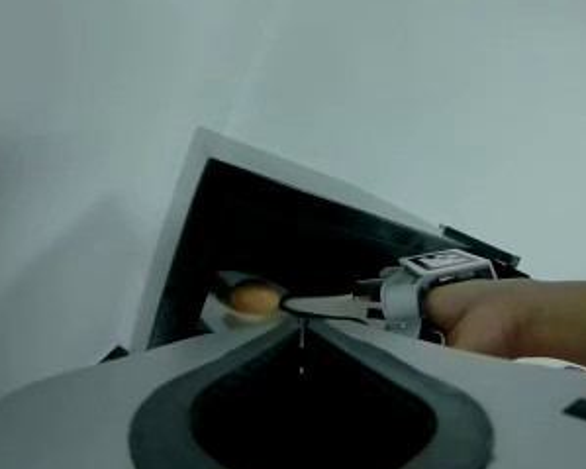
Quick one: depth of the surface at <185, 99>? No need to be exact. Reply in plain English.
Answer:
About 776 mm.
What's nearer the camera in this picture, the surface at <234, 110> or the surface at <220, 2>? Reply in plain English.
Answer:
The surface at <220, 2> is nearer.
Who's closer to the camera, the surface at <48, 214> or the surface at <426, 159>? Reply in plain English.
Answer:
Looks like the surface at <48, 214>.
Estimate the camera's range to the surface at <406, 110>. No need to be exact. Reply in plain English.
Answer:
846 mm, roughly.
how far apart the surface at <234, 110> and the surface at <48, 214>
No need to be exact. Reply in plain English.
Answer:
~610 mm
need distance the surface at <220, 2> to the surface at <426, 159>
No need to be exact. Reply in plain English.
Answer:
Around 805 mm, point to point.
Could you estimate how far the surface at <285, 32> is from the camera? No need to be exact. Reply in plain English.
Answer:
About 798 mm from the camera.
